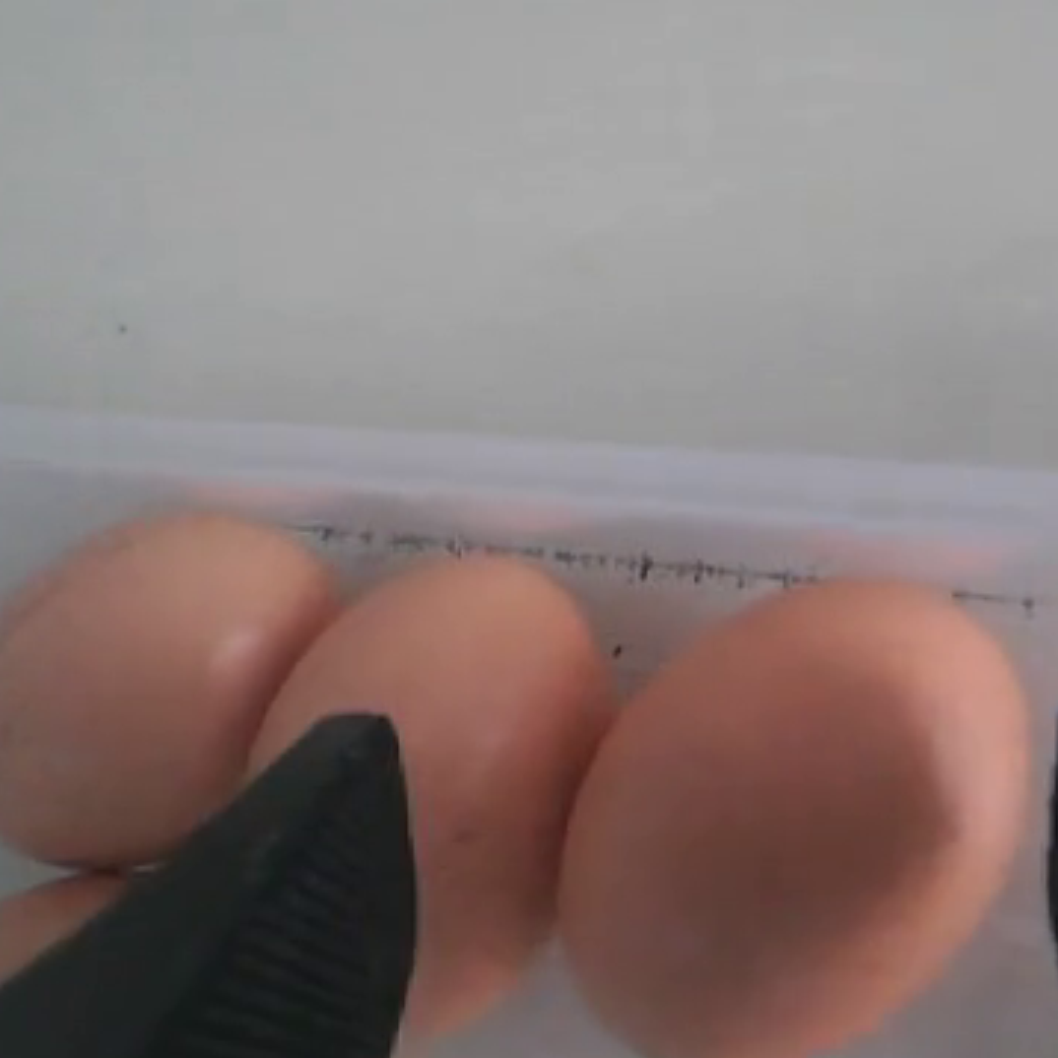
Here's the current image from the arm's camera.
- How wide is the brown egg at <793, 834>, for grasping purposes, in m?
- ~0.056 metres
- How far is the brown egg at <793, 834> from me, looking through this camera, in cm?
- ~14.3 centimetres
